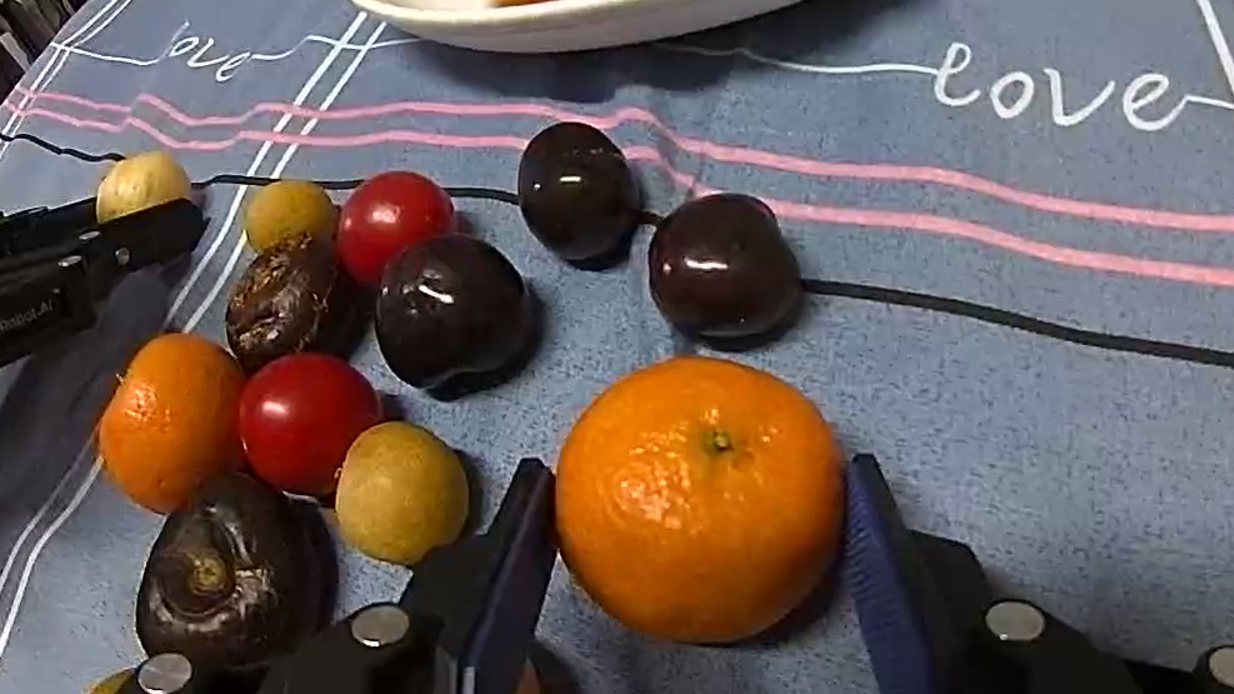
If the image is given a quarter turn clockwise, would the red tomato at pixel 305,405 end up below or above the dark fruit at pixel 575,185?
above
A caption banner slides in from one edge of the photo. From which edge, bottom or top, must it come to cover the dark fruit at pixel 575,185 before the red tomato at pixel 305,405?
top
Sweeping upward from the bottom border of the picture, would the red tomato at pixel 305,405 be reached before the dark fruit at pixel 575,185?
yes
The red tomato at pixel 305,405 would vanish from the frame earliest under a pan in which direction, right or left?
right
